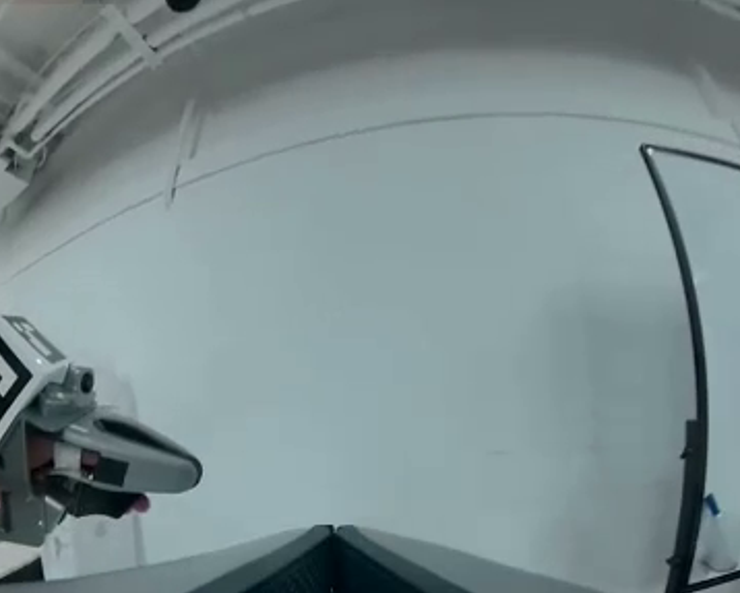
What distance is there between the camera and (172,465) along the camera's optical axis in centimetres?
17.6

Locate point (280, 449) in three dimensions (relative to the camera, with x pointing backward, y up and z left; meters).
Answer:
(-0.797, -0.434, 0.260)

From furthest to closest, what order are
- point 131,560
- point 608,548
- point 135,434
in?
point 131,560, point 608,548, point 135,434

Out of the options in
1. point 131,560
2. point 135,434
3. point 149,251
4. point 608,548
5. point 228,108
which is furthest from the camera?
point 228,108

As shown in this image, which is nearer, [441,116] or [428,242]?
[428,242]

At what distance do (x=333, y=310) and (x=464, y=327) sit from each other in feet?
1.210

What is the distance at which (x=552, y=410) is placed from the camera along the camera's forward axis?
69.4 cm

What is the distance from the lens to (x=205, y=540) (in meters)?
0.733

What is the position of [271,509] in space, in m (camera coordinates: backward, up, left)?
(-0.737, -0.611, 0.286)

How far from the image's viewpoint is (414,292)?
2.881ft

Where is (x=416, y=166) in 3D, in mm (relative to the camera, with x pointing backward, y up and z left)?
(-1025, 426, -151)

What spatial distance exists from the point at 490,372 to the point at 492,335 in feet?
0.321

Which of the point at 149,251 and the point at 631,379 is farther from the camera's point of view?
the point at 149,251

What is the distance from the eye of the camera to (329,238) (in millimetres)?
1000

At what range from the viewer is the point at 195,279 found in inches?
42.78

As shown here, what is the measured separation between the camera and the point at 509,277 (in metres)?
0.836

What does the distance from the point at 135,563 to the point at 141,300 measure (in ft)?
3.548

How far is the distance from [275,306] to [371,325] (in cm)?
31.5

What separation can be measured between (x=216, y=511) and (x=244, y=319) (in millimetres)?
646

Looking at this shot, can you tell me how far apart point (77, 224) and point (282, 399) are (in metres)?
1.884

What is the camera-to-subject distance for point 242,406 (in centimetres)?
87.1

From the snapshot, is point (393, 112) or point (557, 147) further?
point (393, 112)

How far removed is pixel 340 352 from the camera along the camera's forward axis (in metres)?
0.863
